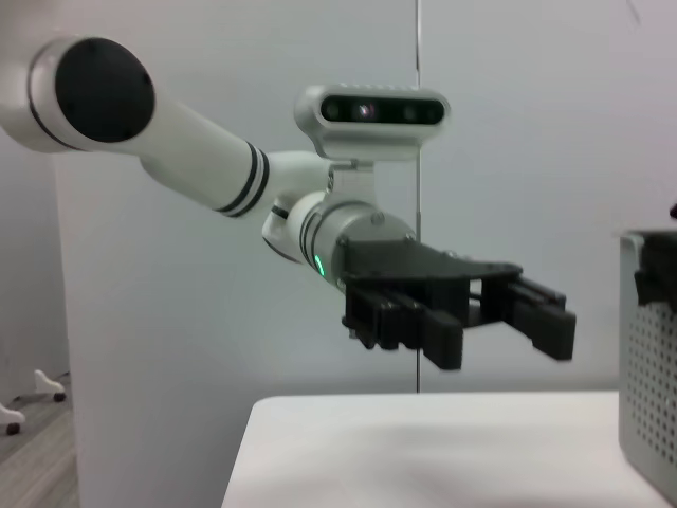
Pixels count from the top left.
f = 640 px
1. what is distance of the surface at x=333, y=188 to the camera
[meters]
Approximately 0.452 meters
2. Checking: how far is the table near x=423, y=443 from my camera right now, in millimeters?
Approximately 604 millimeters
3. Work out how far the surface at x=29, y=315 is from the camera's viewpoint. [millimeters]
Approximately 2678 millimeters
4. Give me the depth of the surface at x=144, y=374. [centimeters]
Approximately 75.7 centimeters
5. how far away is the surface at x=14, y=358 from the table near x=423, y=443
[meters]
Approximately 2.540 meters
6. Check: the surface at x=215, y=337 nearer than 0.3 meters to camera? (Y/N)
N
